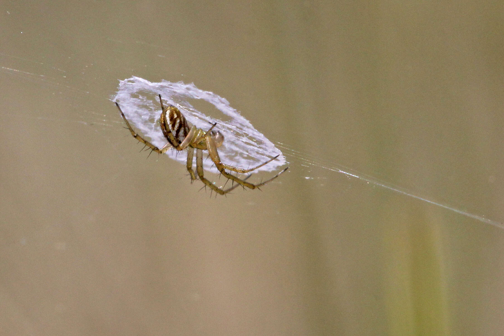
1. The spider at (199, 143) is how far from the camera?
Around 0.047 m
